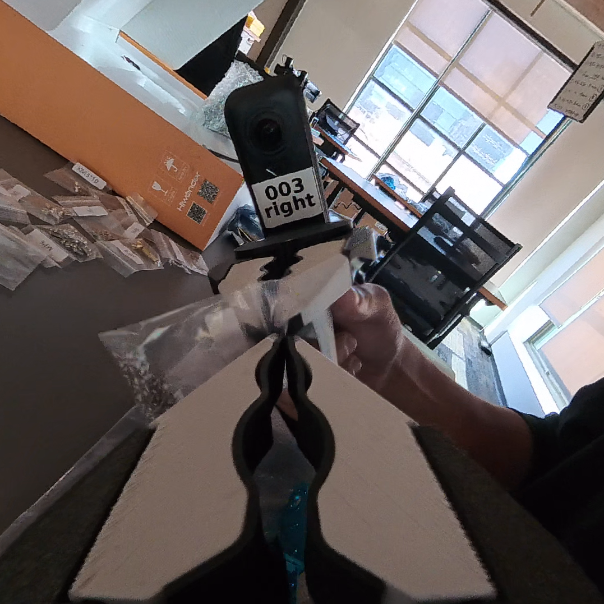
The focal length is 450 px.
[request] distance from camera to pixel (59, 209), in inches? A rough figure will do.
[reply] 15 in.
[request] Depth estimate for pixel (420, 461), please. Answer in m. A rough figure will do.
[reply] 0.08 m.
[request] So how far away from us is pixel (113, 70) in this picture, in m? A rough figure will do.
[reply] 0.57 m.
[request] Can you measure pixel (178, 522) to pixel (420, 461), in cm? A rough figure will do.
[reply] 5 cm.
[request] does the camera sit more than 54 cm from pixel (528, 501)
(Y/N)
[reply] N.
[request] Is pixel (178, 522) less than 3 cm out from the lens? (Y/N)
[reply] N.
